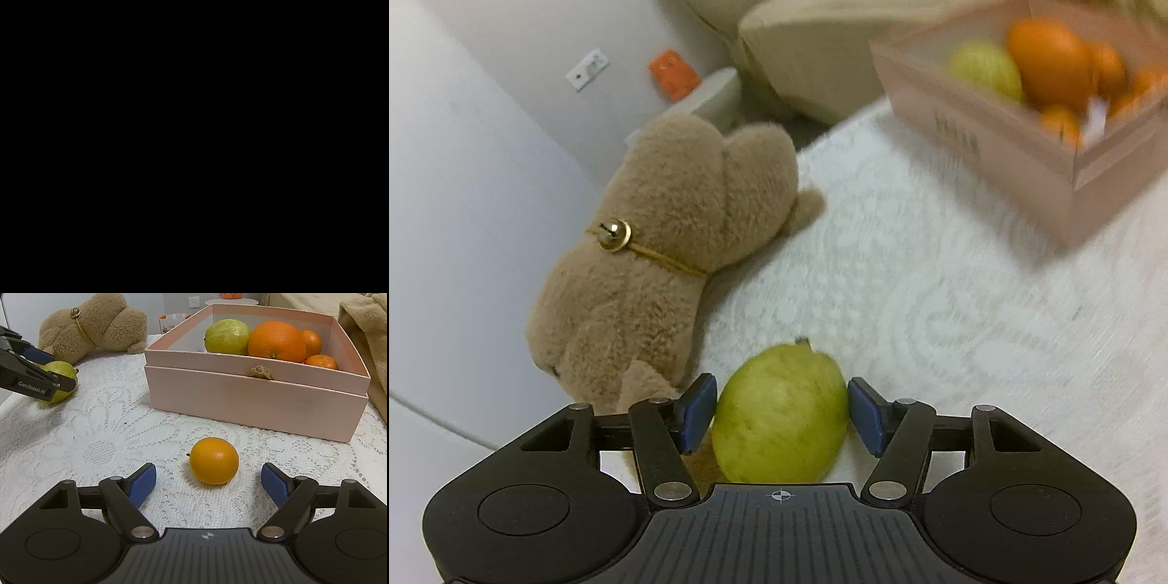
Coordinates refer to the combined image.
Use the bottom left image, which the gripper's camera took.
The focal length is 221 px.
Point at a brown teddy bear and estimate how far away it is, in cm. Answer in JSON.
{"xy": [96, 325], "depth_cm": 30.6}
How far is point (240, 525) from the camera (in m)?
0.131
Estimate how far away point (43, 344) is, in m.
0.285
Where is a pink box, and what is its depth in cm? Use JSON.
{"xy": [253, 405], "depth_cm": 18.5}
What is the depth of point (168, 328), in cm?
153.2
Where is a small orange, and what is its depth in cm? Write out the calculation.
Pixel: (214, 461)
Opposite edges: (189, 461), (239, 461)
Size in pixels = 239 − 189 = 50 px
Actual size ≈ 3.4 cm
Distance from the camera = focal length × actual size / size in pixels = 221 × 3.4 / 50 = 15.0 cm
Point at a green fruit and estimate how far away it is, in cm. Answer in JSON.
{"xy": [227, 336], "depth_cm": 26.1}
